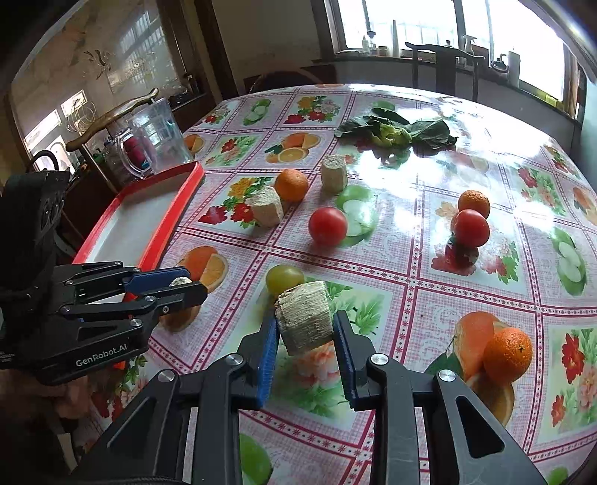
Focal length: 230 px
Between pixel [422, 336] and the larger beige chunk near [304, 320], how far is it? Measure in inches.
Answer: I'd say 3.3 inches.
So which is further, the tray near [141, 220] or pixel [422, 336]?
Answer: The tray near [141, 220] is more distant.
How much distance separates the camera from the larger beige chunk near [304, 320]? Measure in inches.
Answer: The depth is 4.2 inches.
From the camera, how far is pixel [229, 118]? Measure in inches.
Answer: About 16.2 inches.
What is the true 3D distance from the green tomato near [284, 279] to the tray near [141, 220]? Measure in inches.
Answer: About 10.8 inches apart.
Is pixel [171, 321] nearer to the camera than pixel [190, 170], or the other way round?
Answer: That would be pixel [171, 321].
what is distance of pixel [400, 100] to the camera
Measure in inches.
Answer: It's about 12.7 inches away.
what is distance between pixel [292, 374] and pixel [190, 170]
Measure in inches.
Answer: They're about 12.7 inches apart.
